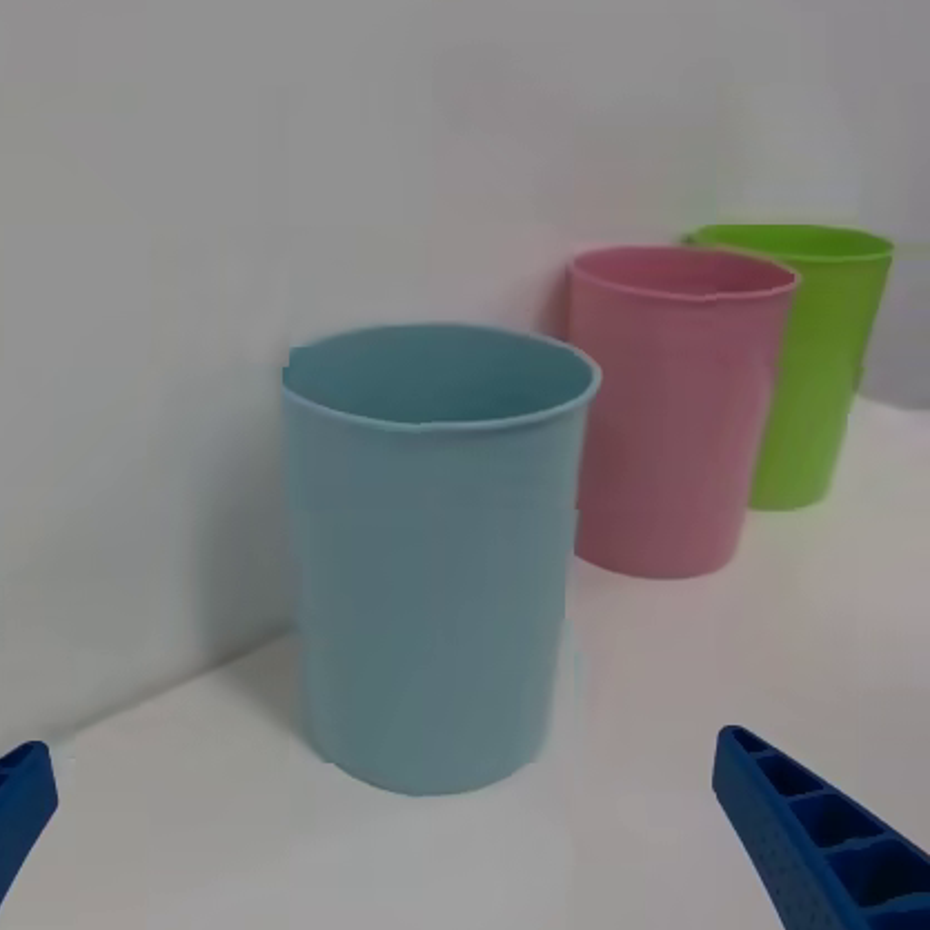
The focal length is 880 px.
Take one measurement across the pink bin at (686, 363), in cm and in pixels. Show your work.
Actual span ≈ 26.7 cm
Opposite edges: (683, 248), (683, 577)
Span in pixels = 577 − 248 = 329 px
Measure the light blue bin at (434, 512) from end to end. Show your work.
Actual span ≈ 26.8 cm
Opposite edges: (441, 325), (441, 793)
Span in pixels = 793 − 325 = 468 px
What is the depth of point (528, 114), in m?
0.611
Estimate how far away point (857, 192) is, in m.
0.939
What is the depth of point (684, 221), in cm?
76.5
